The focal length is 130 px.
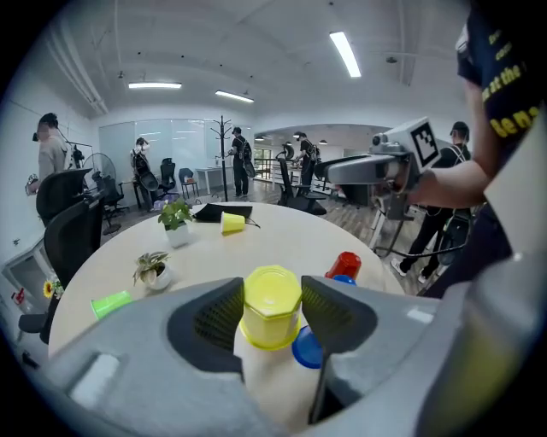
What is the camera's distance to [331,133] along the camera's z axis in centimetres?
358.4

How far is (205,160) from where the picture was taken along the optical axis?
12.578ft

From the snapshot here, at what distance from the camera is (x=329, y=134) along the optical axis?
363.2 centimetres

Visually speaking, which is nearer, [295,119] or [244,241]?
[244,241]

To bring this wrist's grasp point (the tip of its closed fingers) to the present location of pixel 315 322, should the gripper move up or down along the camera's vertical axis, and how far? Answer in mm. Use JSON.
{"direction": "down", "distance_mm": 38}

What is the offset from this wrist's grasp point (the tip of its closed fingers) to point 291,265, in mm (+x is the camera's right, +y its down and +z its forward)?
(41, 77, 203)

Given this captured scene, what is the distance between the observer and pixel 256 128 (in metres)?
4.71

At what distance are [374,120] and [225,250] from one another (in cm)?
413.2

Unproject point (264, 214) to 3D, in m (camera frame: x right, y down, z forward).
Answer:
(-0.037, 0.000, 0.599)

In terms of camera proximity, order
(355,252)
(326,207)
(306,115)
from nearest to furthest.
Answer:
(355,252) < (326,207) < (306,115)

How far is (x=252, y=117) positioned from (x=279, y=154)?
180.46 inches

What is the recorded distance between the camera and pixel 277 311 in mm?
94

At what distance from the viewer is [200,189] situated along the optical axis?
12.872 feet

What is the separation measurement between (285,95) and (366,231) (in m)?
4.87

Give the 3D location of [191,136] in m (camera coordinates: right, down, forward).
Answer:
(-2.526, -2.443, 3.304)

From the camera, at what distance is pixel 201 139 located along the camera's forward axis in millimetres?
3525

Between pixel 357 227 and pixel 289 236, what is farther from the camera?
pixel 357 227

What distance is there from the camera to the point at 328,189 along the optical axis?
3.80m

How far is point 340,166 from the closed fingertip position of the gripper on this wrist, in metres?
0.14

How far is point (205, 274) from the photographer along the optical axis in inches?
10.63

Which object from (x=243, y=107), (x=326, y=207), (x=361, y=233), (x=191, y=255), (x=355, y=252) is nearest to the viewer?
(x=191, y=255)

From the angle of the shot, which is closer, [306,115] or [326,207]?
[326,207]

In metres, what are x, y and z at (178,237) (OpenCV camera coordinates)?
(-0.281, 0.069, 0.333)

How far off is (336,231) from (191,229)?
0.56 m

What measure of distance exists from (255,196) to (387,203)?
3357 millimetres

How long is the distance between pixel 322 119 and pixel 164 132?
183.00 inches

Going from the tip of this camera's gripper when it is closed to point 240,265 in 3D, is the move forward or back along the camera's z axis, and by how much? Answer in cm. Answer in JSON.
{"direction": "forward", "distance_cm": 19.7}
